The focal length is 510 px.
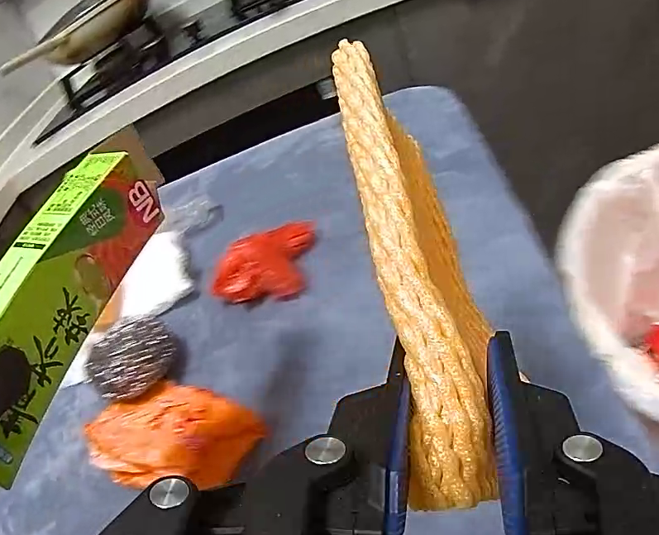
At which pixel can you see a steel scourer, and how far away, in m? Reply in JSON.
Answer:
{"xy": [132, 347], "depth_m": 0.351}

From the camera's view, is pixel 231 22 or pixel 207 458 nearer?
pixel 207 458

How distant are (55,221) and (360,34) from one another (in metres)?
0.701

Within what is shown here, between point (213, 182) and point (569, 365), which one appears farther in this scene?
point (213, 182)

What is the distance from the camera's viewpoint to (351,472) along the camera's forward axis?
0.250 ft

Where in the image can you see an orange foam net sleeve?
(410, 266)

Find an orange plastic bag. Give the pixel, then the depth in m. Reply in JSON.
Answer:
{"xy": [173, 434], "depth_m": 0.292}

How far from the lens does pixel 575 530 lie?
0.191ft

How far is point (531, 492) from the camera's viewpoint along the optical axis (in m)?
0.066

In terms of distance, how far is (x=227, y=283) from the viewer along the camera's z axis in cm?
38.0

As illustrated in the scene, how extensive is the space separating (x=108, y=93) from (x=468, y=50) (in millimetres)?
706

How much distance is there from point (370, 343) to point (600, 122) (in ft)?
2.731

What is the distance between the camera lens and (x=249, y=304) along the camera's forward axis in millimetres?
394

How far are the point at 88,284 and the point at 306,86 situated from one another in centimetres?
70.3

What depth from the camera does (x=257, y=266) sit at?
1.226ft

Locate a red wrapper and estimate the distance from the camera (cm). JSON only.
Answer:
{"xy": [262, 262], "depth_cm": 37.4}

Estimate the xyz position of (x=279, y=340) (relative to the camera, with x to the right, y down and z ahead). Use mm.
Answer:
(-35, 50, 354)

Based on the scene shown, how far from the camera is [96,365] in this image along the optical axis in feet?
1.141

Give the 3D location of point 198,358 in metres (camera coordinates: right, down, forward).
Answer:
(-0.100, 0.068, 0.375)

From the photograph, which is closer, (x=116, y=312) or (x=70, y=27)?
(x=116, y=312)

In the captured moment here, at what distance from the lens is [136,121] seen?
85.0cm
